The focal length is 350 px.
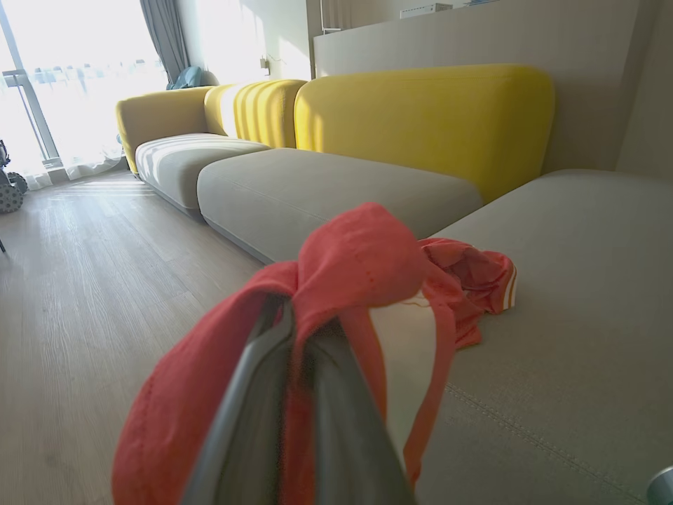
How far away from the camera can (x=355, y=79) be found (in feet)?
4.887

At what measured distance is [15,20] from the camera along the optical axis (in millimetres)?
2335

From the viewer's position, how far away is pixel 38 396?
2.768 ft

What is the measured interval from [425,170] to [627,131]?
0.633 metres

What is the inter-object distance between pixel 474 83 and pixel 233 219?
3.254 feet

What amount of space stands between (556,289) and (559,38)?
975mm

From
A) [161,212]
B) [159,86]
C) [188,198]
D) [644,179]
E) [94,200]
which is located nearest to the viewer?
[644,179]

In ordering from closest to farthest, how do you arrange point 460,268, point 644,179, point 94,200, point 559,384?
point 559,384, point 460,268, point 644,179, point 94,200

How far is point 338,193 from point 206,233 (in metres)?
0.944

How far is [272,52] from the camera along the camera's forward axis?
2.196 metres

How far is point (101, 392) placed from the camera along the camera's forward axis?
2.818ft

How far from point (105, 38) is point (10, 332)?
2.915 metres

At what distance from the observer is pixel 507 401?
43.1 cm

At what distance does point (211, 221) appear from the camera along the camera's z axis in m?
1.598

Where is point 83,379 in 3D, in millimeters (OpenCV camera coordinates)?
(-704, 357, 894)

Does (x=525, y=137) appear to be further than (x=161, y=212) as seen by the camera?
No

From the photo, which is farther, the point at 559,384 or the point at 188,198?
the point at 188,198

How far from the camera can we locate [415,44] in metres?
1.462

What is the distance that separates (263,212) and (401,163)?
0.585 metres

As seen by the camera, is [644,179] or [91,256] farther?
[91,256]

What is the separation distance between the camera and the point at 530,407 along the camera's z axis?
421 mm

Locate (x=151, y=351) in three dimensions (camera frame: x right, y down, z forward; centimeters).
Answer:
(-55.4, 29.8, 98.6)

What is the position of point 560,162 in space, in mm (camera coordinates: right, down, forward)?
(781, -317, 1242)
